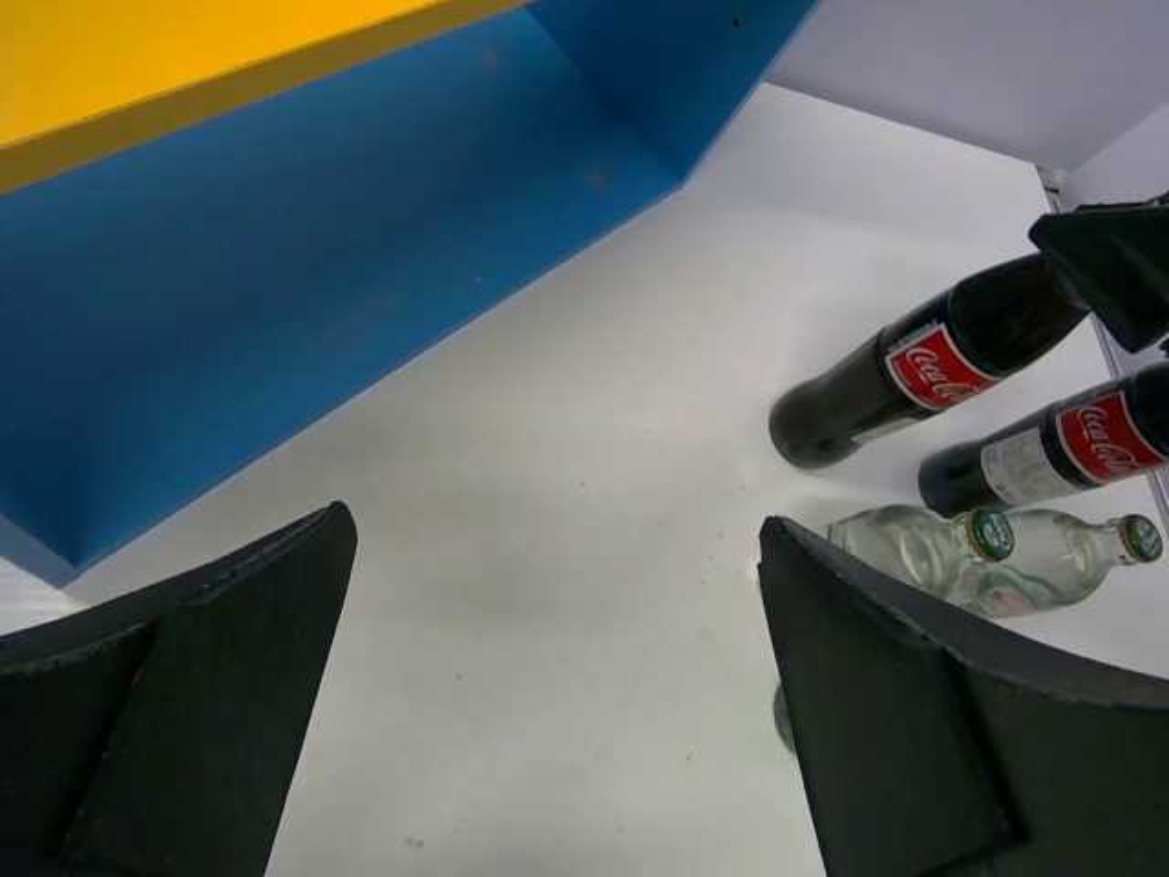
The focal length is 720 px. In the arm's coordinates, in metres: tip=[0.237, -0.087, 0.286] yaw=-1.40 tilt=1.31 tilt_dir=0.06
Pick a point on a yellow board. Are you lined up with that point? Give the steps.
Yellow board: pixel (99, 73)
Spot straight below the gripper: (376, 661)
Gap right in the picture ≈ -0.105 m
Gap up in the picture ≈ 0.087 m
Picture right, in the arm's axes = (cos(yaw), sin(yaw)) = (cos(-1.40), sin(-1.40)) = (0.170, -0.985)
Picture up, in the arm's axes = (-sin(yaw), cos(yaw)) = (0.985, 0.170)
Move = gap right · picture right + gap up · picture up = -0.105 · (0.170, -0.985) + 0.087 · (0.985, 0.170) = (0.068, 0.118) m
New position = tip + move = (0.237, -0.087) + (0.068, 0.118) = (0.305, 0.031) m
Distance to move = √(0.068² + 0.118²) = 0.136 m
Lined up (within 0.02 m)? 0.136 ≥ 0.02, so no
